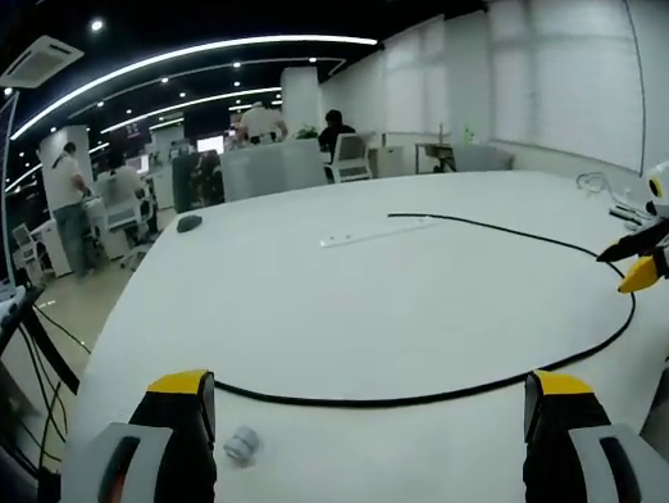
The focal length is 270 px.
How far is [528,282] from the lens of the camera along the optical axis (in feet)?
1.159

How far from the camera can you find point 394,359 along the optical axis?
0.266 metres

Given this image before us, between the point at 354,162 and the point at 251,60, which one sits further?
the point at 251,60

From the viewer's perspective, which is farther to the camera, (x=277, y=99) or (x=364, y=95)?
(x=277, y=99)

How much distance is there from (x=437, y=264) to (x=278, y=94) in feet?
22.874

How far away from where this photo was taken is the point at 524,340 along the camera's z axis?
250 millimetres

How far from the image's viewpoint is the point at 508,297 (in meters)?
0.331

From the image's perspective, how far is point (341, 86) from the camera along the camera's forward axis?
18.980ft

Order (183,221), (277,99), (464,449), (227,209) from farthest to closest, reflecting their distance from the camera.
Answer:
1. (277,99)
2. (227,209)
3. (183,221)
4. (464,449)

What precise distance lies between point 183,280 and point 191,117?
3.870 meters

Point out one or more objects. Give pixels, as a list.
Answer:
- small pale cable gland [240, 445]

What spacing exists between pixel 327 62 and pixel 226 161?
232.47 inches

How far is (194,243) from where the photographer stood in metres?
0.650

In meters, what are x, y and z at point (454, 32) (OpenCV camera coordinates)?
(1.433, -2.867, 2.389)

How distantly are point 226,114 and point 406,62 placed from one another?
2.887 meters

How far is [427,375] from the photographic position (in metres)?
0.240

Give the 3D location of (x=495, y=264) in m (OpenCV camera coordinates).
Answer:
(0.282, 0.024, 0.416)

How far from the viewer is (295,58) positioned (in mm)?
4700
